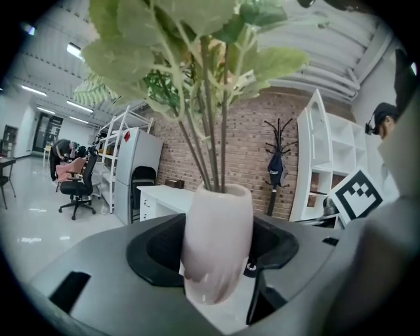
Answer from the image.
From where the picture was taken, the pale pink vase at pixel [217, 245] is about 6 cm away.
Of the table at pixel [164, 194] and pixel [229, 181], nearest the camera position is the table at pixel [164, 194].
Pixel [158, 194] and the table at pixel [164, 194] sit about 8 cm from each other.
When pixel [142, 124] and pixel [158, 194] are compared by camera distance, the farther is pixel [142, 124].
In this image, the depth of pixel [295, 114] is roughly 103 cm.
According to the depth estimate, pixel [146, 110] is 219 cm from the camera.
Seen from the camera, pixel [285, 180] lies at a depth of 102 cm.
